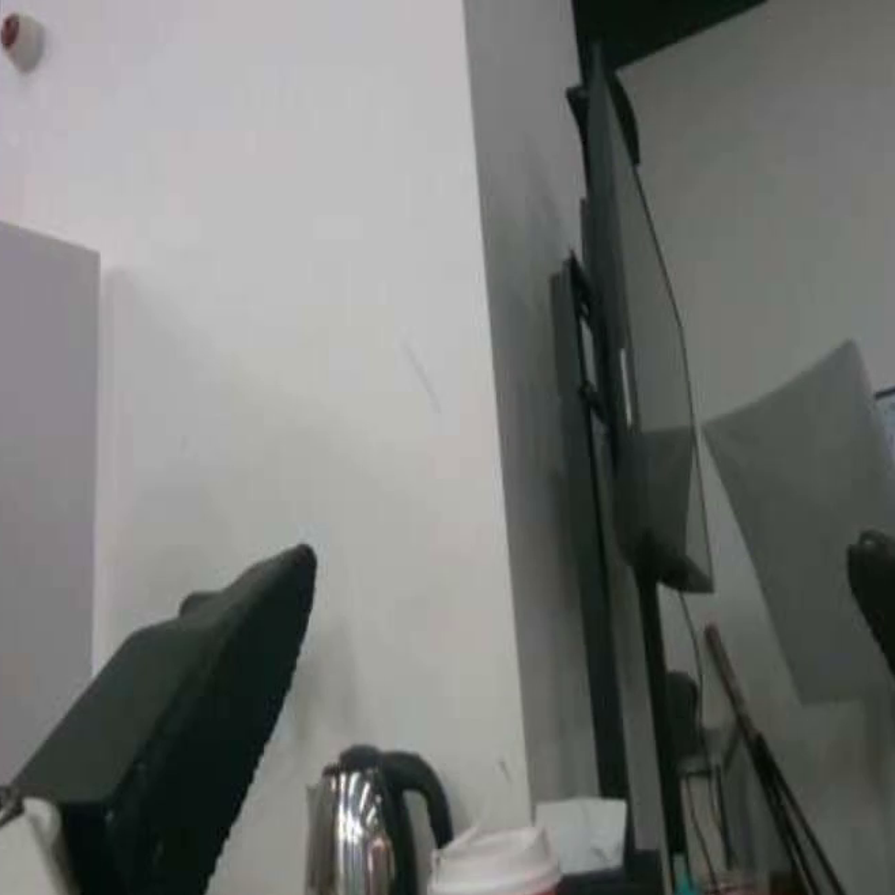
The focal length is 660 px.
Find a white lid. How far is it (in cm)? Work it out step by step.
Position in the image: (482, 868)
Endpoints: (433, 872), (558, 866)
Span in the image = √((558 - 433)² + (872 - 866)²) = 125 px
True span ≈ 8.4 cm
Distance = focal length × true span / span in the image = 660 × 8.4 / 125 = 44.4 cm
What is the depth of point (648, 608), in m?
1.529
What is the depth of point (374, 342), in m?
1.104
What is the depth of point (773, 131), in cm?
323.1
